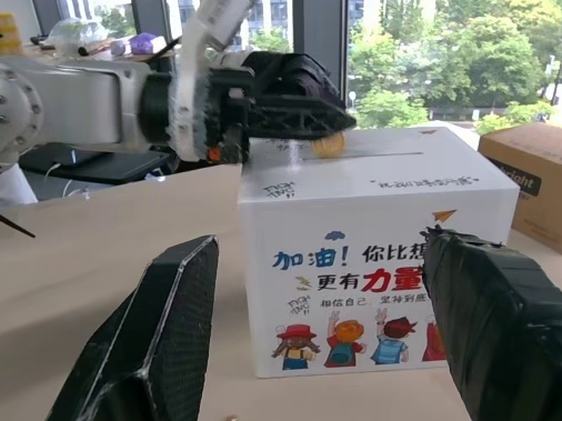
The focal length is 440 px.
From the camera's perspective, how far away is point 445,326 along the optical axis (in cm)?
8.9

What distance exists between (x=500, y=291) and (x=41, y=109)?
276 millimetres

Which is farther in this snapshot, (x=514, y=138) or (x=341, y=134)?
(x=514, y=138)

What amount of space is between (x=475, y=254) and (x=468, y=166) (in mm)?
223

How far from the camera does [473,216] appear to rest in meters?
0.264

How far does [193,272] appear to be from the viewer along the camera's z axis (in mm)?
83

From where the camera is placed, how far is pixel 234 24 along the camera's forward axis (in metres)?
0.261

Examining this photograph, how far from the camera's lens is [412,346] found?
1.050 ft

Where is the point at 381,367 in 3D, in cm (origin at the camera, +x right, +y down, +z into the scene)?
(7.6, 11.8, 33.1)

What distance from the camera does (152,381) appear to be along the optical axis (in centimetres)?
6.0

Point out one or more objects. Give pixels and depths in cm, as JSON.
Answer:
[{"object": "gold coin", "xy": [327, 143], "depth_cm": 29.8}]

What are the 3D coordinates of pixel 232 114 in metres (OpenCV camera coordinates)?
(-0.030, -0.060, 0.275)

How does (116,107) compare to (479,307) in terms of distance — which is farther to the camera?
(116,107)

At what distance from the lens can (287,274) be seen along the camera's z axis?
28.1cm

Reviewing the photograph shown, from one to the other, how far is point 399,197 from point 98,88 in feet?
0.636

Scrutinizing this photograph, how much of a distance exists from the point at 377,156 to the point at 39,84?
218 mm

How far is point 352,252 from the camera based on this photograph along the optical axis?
27.4 centimetres

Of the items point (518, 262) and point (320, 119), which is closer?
point (518, 262)
